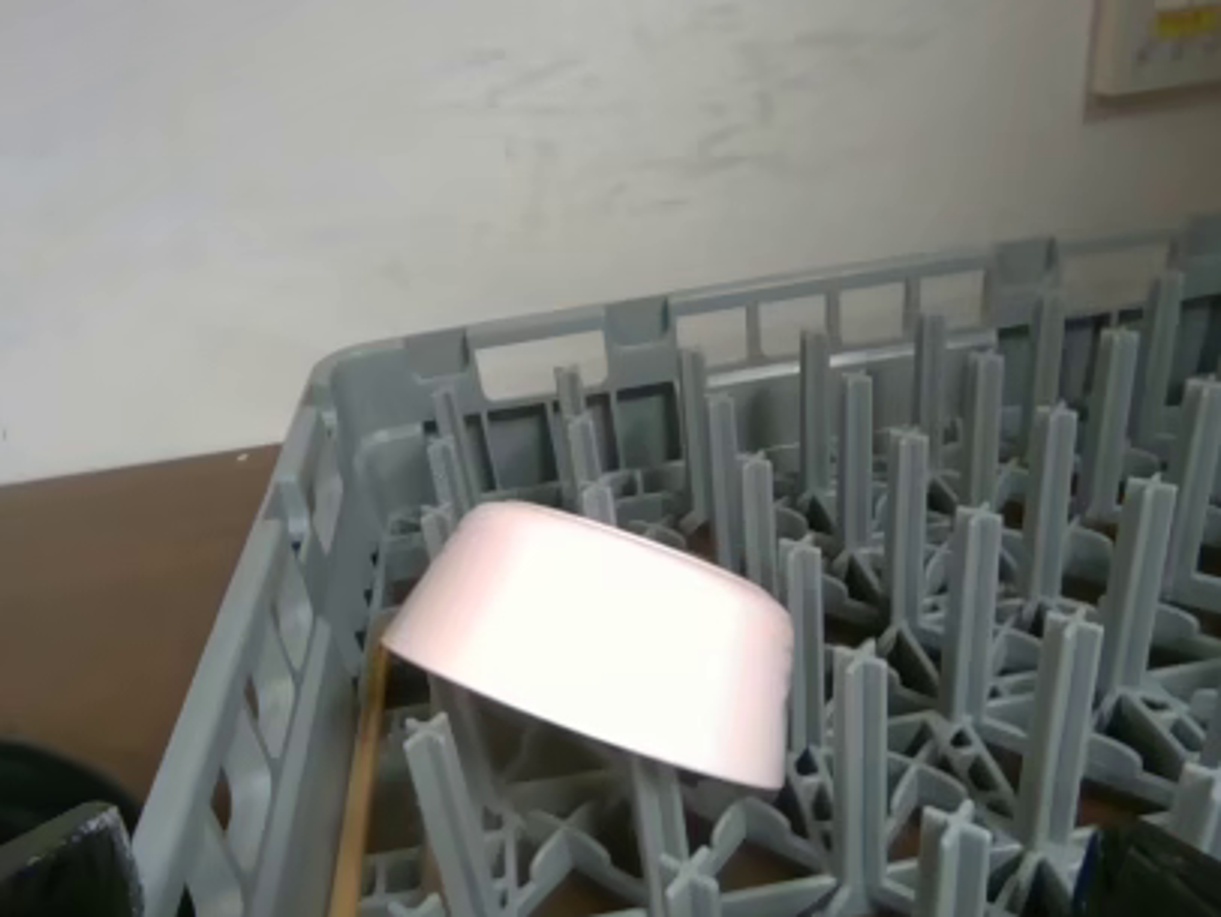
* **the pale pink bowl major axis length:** 10.0 cm
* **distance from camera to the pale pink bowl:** 23.7 cm
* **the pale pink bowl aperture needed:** 5.1 cm
